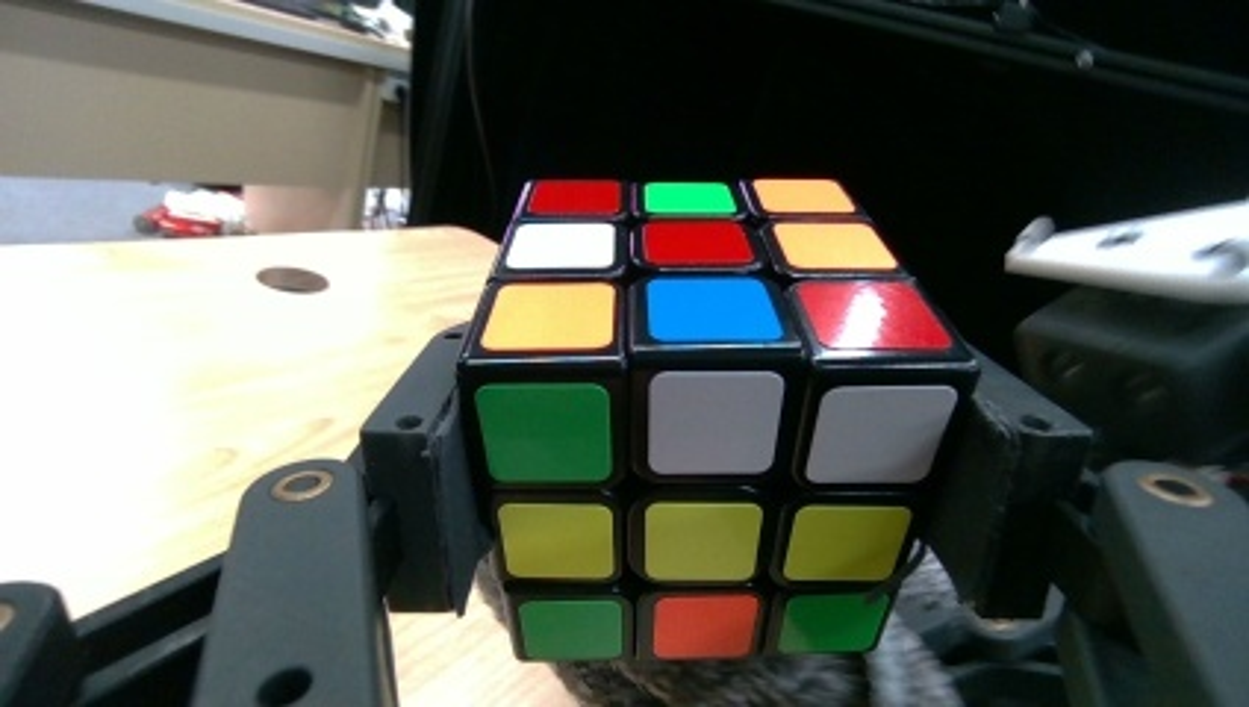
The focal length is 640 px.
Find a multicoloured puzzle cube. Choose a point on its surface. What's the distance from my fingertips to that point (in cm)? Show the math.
Where the fingertips would meet: at (680, 364), depth ≈ 11.2 cm
Multicoloured puzzle cube: at (705, 428), depth ≈ 8.1 cm
Forward = object depth − fingertip depth = 8.1 − 11.2 = -3.1 cm
Right of the fingertips ≈ 0.0 cm
Down from the fingertips ≈ 0.8 cm
Distance = √(forward² + right² + down²) = √((-3.1)² + 0.0² + 0.8²) = 3.2 cm
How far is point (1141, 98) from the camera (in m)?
0.902
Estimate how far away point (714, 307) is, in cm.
8.3
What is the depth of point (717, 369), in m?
0.077
